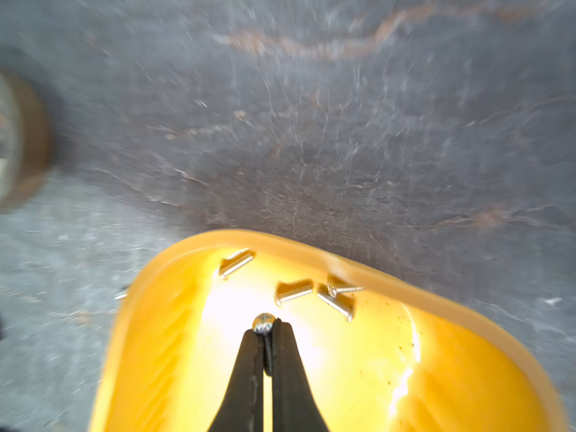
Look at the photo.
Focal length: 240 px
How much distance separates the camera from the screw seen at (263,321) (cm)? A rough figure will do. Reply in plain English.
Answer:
Relative to the camera, the screw seen at (263,321) sits at a depth of 9 centimeters.
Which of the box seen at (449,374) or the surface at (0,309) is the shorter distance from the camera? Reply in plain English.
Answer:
Of the box seen at (449,374) and the surface at (0,309), the one in front from the camera's view is the box seen at (449,374).
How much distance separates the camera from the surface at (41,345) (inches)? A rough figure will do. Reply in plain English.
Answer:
The depth of the surface at (41,345) is 7 inches.
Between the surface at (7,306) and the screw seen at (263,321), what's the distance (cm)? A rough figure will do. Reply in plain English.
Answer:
The segment joining the surface at (7,306) and the screw seen at (263,321) has a length of 22 centimeters.
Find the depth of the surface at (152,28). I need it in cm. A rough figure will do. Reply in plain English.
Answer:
The estimated depth of the surface at (152,28) from the camera is 14 centimeters.
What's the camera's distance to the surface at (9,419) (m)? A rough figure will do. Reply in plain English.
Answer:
The estimated depth of the surface at (9,419) from the camera is 0.18 meters.
